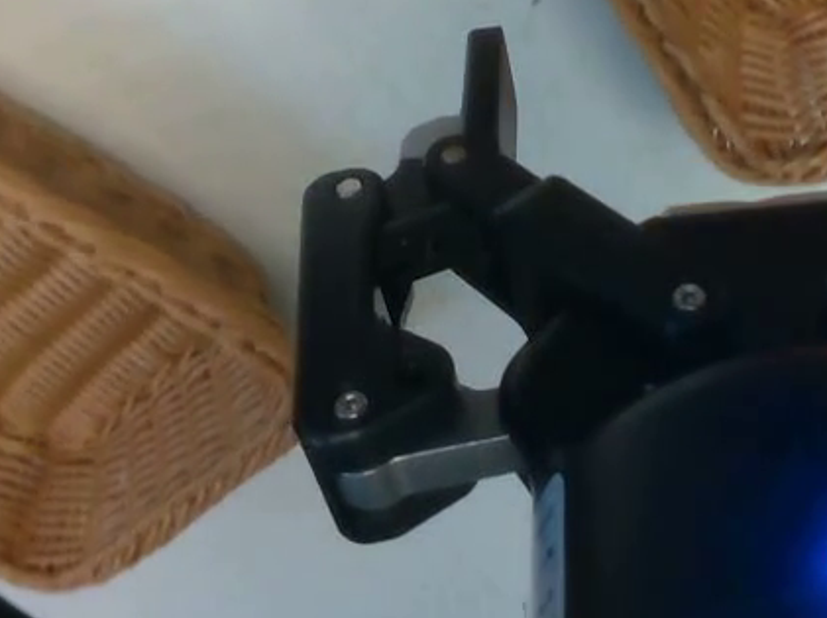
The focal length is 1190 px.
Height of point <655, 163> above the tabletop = 0.0 inches.
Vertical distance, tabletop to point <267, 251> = 0.0 inches.
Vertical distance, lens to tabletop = 14.6 inches.
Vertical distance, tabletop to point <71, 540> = 2.1 inches.
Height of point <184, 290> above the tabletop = 2.4 inches.
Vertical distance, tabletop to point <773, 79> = 1.5 inches.
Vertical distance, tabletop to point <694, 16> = 1.8 inches.
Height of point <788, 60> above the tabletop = 1.1 inches.
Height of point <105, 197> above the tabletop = 1.1 inches.
